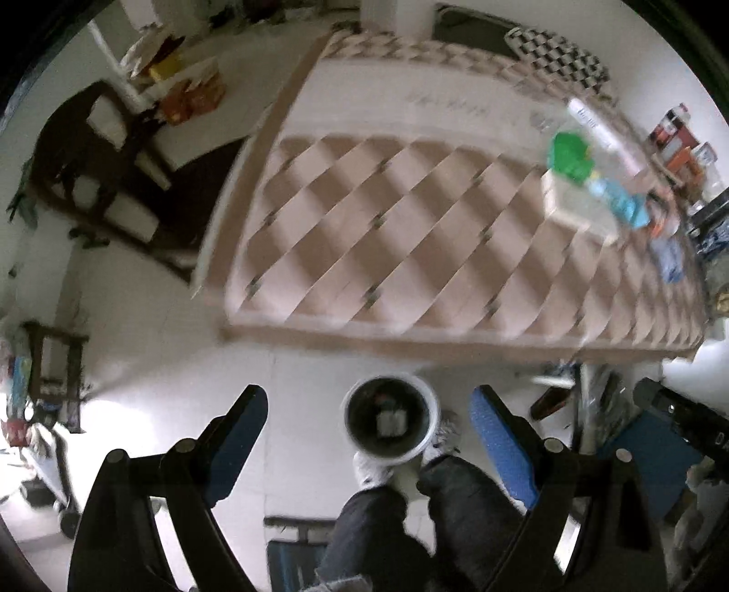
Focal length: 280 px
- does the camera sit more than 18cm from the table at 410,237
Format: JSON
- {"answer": true}
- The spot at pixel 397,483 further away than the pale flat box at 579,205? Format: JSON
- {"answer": true}
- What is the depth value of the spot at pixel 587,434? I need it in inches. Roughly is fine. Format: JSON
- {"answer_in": 19}
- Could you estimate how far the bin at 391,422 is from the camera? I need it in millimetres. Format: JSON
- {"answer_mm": 778}
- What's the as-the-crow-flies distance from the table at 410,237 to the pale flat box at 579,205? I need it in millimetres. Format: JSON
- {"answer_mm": 256}
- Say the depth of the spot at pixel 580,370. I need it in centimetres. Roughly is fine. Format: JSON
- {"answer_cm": 54}
